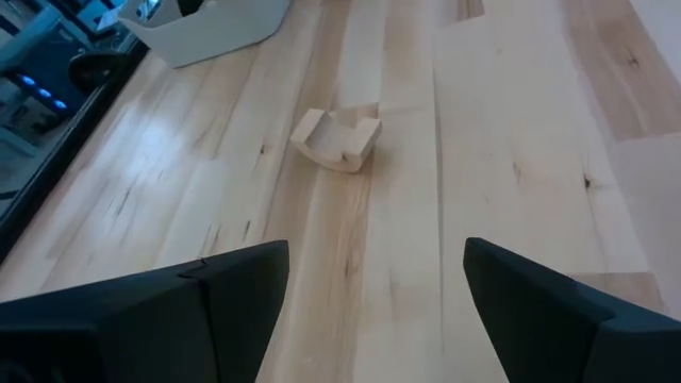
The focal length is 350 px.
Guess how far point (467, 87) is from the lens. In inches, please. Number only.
9.9

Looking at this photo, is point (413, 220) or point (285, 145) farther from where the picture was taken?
point (285, 145)

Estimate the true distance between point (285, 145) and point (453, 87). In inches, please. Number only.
5.6

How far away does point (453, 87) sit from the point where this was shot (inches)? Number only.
10.1

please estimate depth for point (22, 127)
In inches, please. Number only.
111.2

